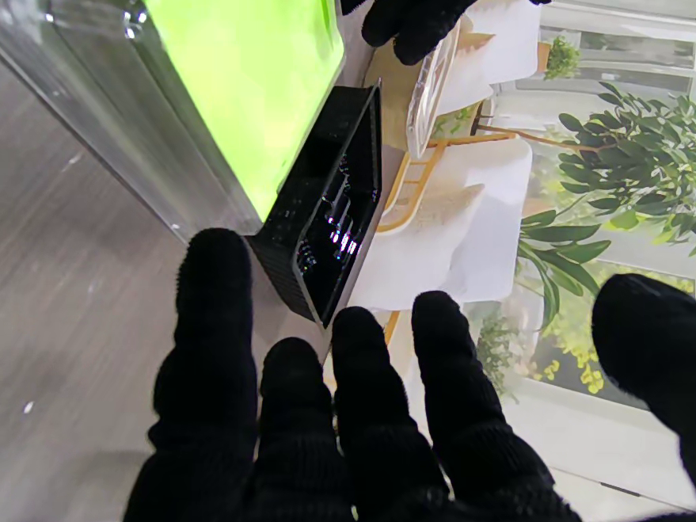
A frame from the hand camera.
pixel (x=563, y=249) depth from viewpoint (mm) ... 554
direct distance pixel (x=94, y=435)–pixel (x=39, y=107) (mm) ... 132
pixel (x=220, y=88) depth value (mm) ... 164
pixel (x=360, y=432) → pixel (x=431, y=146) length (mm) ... 600
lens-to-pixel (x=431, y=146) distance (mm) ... 646
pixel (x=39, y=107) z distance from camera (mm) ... 126
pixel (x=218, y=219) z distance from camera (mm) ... 214
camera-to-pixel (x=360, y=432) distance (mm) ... 99
